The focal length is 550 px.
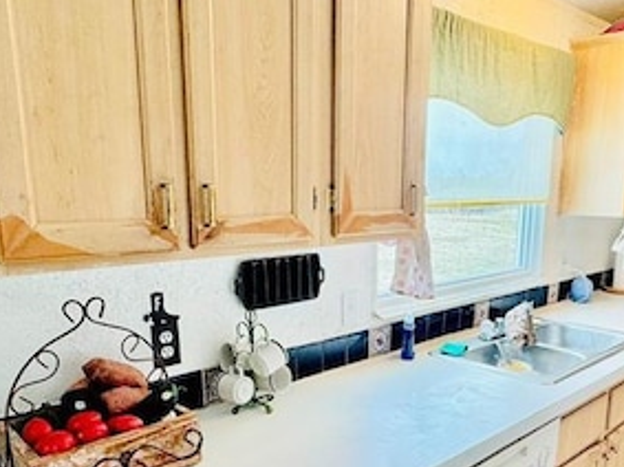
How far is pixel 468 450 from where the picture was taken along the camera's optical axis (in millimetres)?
1210

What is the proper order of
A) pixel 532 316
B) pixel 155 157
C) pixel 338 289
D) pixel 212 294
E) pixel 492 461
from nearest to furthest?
pixel 155 157 → pixel 492 461 → pixel 212 294 → pixel 338 289 → pixel 532 316

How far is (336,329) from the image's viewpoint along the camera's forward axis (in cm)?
181

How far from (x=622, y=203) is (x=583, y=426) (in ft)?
4.21

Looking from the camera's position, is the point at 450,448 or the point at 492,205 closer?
the point at 450,448

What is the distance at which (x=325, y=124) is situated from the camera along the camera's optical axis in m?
1.30

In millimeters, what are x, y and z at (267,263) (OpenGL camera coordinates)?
(-120, -100, -1596)

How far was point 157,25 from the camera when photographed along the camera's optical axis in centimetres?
106

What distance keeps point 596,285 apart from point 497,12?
1.72 meters

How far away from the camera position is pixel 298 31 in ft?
4.07

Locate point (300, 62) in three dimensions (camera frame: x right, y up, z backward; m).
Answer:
(-0.02, 0.35, -1.24)

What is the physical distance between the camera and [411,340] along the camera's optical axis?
1.91 m

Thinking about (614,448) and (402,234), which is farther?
(614,448)

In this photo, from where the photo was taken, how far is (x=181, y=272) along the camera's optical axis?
1461 mm

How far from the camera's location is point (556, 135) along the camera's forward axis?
266cm

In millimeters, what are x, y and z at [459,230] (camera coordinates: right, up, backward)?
(645, -5, -2358)

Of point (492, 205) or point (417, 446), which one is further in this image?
point (492, 205)

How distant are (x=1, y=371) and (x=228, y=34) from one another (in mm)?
851

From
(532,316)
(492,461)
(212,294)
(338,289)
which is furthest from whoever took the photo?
(532,316)

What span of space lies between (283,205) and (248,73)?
10.7 inches

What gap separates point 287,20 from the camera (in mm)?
1230

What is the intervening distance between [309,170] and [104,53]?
0.47 m

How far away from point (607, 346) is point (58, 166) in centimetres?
210
